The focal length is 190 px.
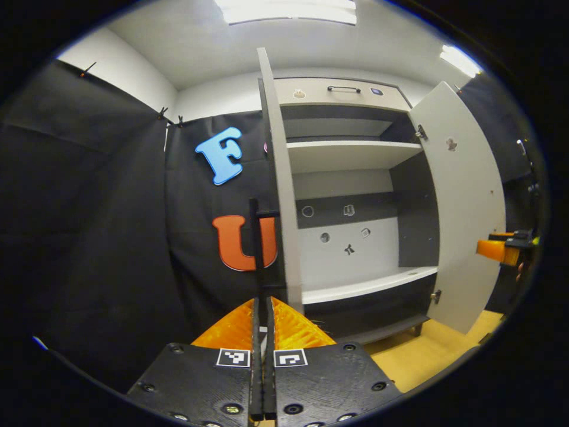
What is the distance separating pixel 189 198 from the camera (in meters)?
0.828

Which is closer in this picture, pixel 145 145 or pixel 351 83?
pixel 351 83

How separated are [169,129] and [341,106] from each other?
98.0cm

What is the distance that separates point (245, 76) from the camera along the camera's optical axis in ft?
3.806

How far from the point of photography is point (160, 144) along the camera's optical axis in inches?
32.21

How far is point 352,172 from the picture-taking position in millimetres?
514

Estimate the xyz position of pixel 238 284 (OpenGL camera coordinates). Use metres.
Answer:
(-0.203, -0.368, -0.783)

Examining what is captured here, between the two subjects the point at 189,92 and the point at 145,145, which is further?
the point at 189,92

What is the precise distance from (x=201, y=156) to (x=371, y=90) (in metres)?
0.810

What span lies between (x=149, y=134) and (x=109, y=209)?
516mm

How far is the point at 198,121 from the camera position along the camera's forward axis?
868 mm

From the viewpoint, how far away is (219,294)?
77.8 centimetres

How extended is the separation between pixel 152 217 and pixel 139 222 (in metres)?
0.082

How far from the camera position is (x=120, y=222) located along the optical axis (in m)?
0.526

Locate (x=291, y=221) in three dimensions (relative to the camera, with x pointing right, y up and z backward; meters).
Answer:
(0.007, -0.009, -0.195)

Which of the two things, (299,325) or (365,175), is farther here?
(365,175)

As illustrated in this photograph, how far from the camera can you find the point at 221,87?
115.6 cm
